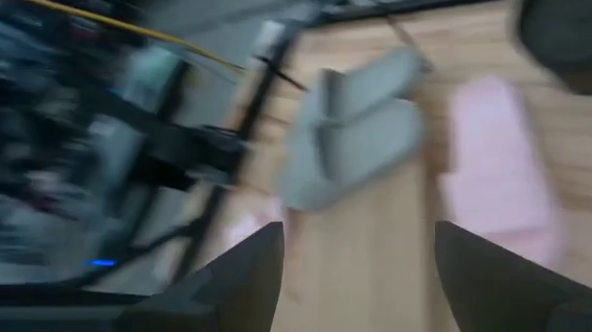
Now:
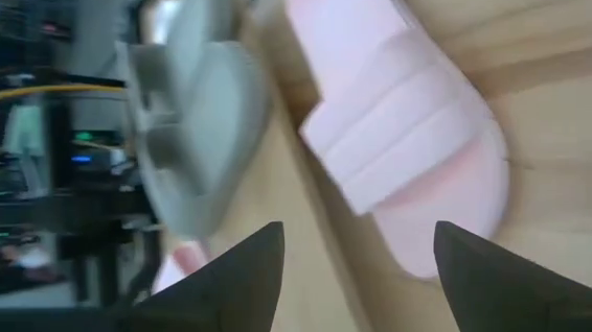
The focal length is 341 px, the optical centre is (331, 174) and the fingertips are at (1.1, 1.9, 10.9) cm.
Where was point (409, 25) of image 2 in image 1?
[534, 151]
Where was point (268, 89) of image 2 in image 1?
[422, 142]
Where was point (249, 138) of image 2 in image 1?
[393, 165]
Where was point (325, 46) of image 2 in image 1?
[474, 135]
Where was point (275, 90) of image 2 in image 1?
[423, 144]
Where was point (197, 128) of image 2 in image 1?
[352, 140]
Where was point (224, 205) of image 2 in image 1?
[342, 195]
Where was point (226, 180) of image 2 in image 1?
[359, 180]
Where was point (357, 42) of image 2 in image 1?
[496, 144]
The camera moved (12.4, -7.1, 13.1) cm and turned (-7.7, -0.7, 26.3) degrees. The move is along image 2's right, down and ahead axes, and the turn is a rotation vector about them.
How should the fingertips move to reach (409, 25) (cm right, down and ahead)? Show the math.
In image 1: (534, 151)
Lens distortion: small
With the camera's turn undone = (534, 151) rotated by (7.7, 0.7, -26.3) degrees = (504, 12)
Shift in x = 504 − 409 = 95 px
Pixels from centre = 504 − 331 = 173 px
Depth = (focal length × move right − pixels from centre × move ahead) ÷ shift = (341 × 12.4 − 173 × 13.1) ÷ 95 = (4228.4 − 2266.3) ÷ 95 = 1962.1 ÷ 95 = 20.7 cm
Right of the camera = (x − centre x) × depth ÷ focal length = (409 − 331) × 20.7 ÷ 341 = 4.7 cm
Down from the camera = (y − centre y) × depth ÷ focal length = (25 − 174) × 20.7 ÷ 341 = -9.0 cm
Offset = (right, down, depth) − fingertips = (4.7, -9.0, 20.7) − (1.1, 1.9, 10.9) = (3.6, -10.9, 9.8) cm
Between the fingers? no
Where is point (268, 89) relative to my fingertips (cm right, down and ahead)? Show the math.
In image 1: (422, 142)
Lens distortion: small
With the camera's turn undone = (422, 142) rotated by (7.7, 0.7, -26.3) degrees = (394, 57)
Shift in x = 394 − 268 = 126 px
Pixels from centre = 394 − 331 = 63 px
Depth = (focal length × move right − pixels from centre × move ahead) ÷ shift = (341 × 12.4 − 63 × 13.1) ÷ 126 = (4228.4 − 825.3) ÷ 126 = 3403.1 ÷ 126 = 27.0 cm
Right of the camera = (x − centre x) × depth ÷ focal length = (268 − 331) × 27.0 ÷ 341 = -5.0 cm
Down from the camera = (y − centre y) × depth ÷ focal length = (89 − 174) × 27.0 ÷ 341 = -6.7 cm
Offset = (right, down, depth) − fingertips = (-5.0, -6.7, 27.0) − (1.1, 1.9, 10.9) = (-6.1, -8.6, 16.1) cm
Between the fingers? no
